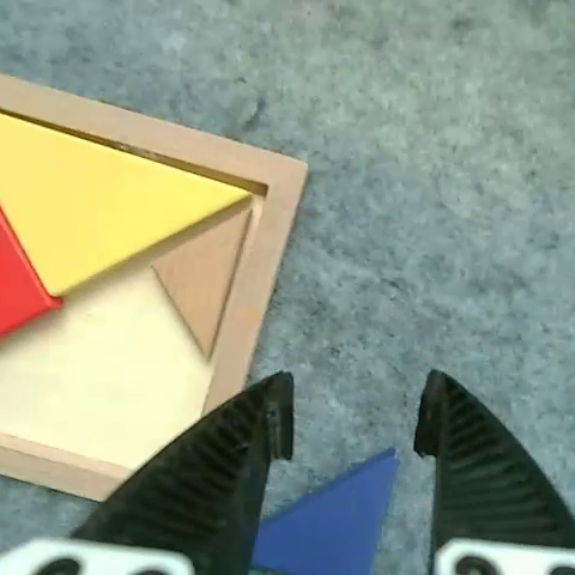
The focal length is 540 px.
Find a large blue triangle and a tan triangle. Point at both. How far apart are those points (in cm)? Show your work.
Large blue triangle: at (330, 533), depth ≈ 16.7 cm
Tan triangle: at (195, 272), depth ≈ 16.4 cm
Difference across the image ≈ 9.0 cm
Depth difference = 16.7 - 16.4 = 0.3 cm
Straight-line distance = sqrt(difference across the image^2 + depth difference^2) = sqrt(9.0^2 + 0.3^2) = 9.0 cm
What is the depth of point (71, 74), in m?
0.17
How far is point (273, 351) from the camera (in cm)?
17.2
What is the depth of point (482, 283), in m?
0.17
